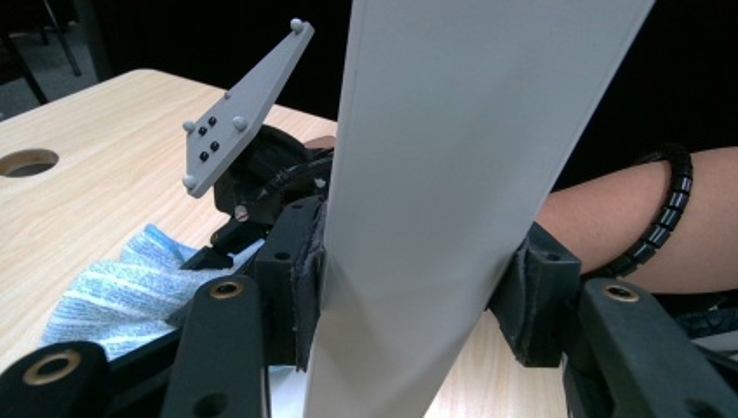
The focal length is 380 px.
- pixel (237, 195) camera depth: 17cm
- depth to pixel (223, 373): 5cm
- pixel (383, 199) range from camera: 8cm
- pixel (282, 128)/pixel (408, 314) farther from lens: pixel (282, 128)
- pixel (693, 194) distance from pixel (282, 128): 41cm
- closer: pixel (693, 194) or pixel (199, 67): pixel (693, 194)
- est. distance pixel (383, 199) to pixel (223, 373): 4cm
